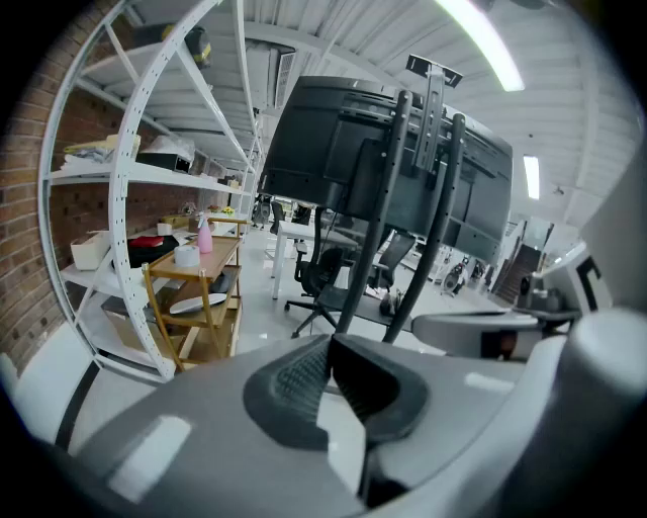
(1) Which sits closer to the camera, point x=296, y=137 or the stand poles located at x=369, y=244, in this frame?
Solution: Going with the stand poles located at x=369, y=244.
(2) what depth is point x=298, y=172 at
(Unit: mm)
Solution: 562mm.
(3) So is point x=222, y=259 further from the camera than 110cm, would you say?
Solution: no
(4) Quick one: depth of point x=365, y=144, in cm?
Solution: Its depth is about 47.9cm.
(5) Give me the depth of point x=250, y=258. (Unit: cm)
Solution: 227.4cm or so.
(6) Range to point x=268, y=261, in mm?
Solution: About 2344mm.
